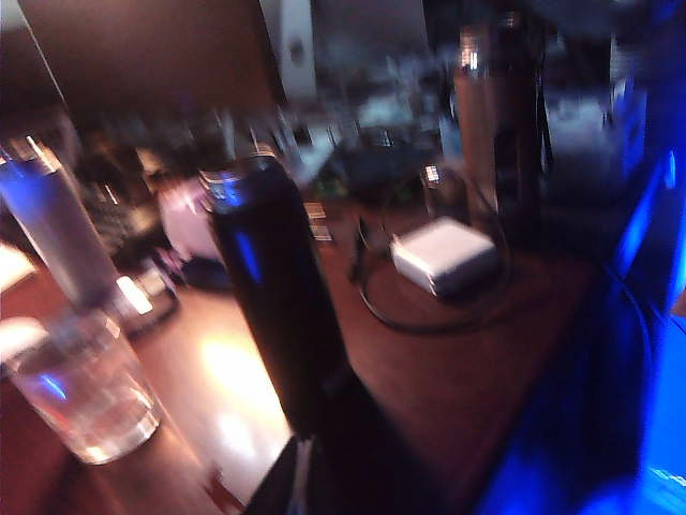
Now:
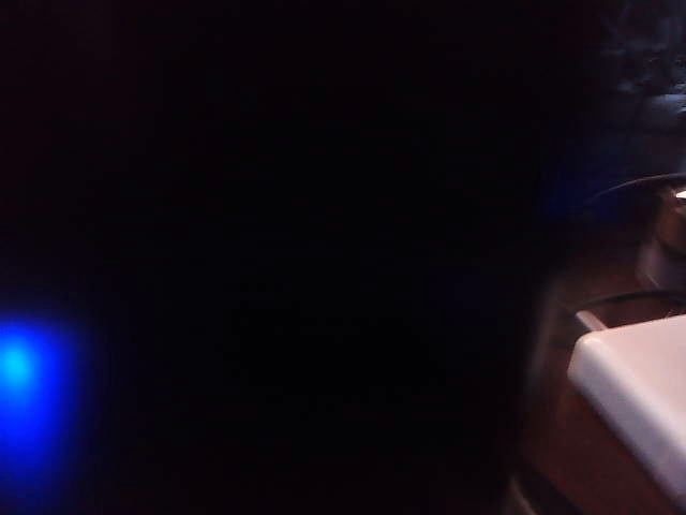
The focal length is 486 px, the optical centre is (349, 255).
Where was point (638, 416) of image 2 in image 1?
[414, 270]
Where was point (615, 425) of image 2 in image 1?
[411, 279]
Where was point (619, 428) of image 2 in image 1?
[412, 279]
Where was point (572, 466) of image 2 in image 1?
[396, 298]
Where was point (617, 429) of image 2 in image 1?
[412, 280]
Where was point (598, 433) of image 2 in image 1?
[407, 285]
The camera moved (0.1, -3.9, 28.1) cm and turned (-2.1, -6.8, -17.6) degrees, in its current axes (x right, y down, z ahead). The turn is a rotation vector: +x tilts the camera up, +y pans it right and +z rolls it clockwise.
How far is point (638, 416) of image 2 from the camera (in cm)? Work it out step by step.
Same point in image 1: (414, 270)
Lens distortion: small
With the camera's turn undone = (414, 270) rotated by (2.1, 6.8, 17.6) degrees = (468, 281)
Shift in x = 468 - 638 = -170 px
Pixels from centre = 468 - 349 = 119 px
Depth = (focal length × move right - pixels from centre × move ahead) / shift = (486 × 0.1 - 119 × 28.1) / (-170) = (48.6 - 3343.9) / (-170) = -3295.3 / (-170) = 19.4 cm
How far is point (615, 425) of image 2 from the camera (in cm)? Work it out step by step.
Same point in image 1: (411, 279)
Lens distortion: small
With the camera's turn undone = (411, 279) rotated by (2.1, 6.8, 17.6) degrees = (462, 289)
Shift in x = 462 - 615 = -153 px
Pixels from centre = 462 - 349 = 113 px
Depth = (focal length × move right - pixels from centre × move ahead) / shift = (486 × 0.1 - 113 × 28.1) / (-153) = (48.6 - 3175.3) / (-153) = -3126.7 / (-153) = 20.4 cm
